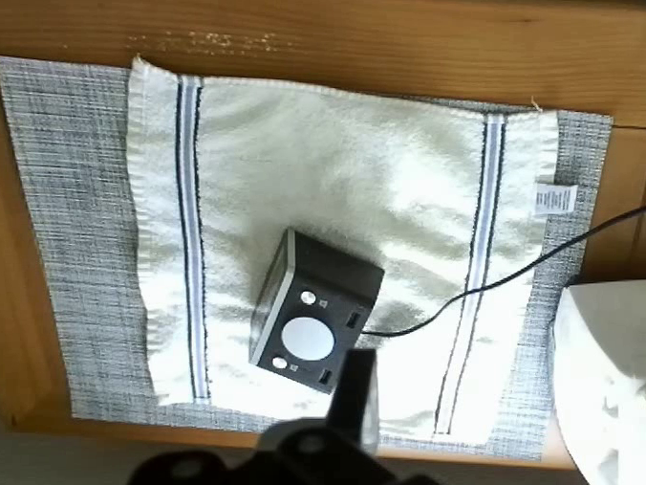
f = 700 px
3D dist the wooden nightstand at x=396, y=31 to the point at x=313, y=469 (centimeters) ... 42.4
the boxy alarm clock at x=319, y=310 camera range (centimeters) ... 51.8
the wooden nightstand at x=396, y=31 z distance from camera (centimeters) ... 48.9
measured depth of the point at x=120, y=134 (centimeters) ... 56.5
closer to camera (the point at x=313, y=469 vs the point at x=253, y=207) ... point at x=313, y=469
3D distance between the point at x=28, y=12 and the boxy alarm clock at x=319, y=310 (centimeters) ... 28.6
closest between the point at x=350, y=62 and the point at x=379, y=337 ... point at x=350, y=62
